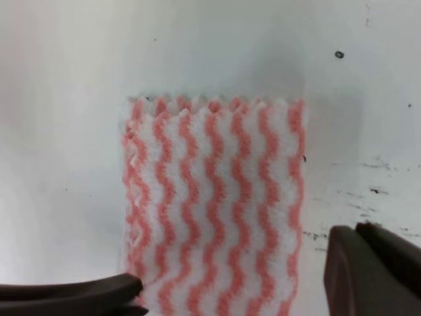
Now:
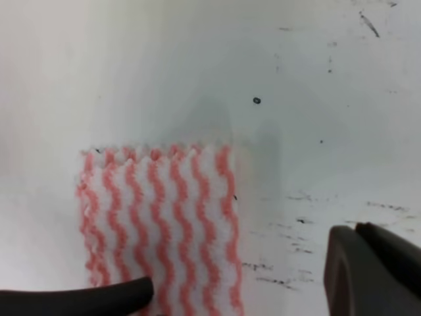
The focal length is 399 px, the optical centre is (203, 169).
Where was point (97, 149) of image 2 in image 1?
[147, 97]
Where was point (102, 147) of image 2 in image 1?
[154, 95]
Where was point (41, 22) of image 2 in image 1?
out of view
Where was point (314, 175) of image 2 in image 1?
[396, 142]
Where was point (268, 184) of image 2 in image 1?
[341, 148]
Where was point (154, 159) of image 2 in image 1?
[213, 111]
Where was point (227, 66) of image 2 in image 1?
[310, 14]
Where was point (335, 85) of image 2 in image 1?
out of view
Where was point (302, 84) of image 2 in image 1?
[395, 41]
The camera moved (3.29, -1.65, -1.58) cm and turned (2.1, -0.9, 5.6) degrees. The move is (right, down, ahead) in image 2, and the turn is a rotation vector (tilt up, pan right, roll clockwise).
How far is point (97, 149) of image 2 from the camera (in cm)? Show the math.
Match in image 1: (147, 97)
Lens distortion: small
Corrected for the turn = (147, 97) rotated by (-2.1, 0.9, -5.6) degrees = (148, 118)
Shift in x = 148 - 97 = 51 px
Pixels from centre = 148 - 203 = -55 px
Depth = (focal length · move right - pixels from centre · move ahead) / shift = (399 · 3.29 - (-55) · (-1.58)) / 51 = (1312.71 - 86.9) / 51 = 1225.81 / 51 = 24.0 cm
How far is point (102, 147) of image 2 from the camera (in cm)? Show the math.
Match in image 1: (154, 95)
Lens distortion: small
Corrected for the turn = (154, 95) rotated by (-2.1, 0.9, -5.6) degrees = (154, 115)
Shift in x = 154 - 102 = 52 px
Pixels from centre = 154 - 203 = -49 px
Depth = (focal length · move right - pixels from centre · move ahead) / shift = (399 · 3.29 - (-49) · (-1.58)) / 52 = (1312.71 - 77.42) / 52 = 1235.29 / 52 = 23.8 cm
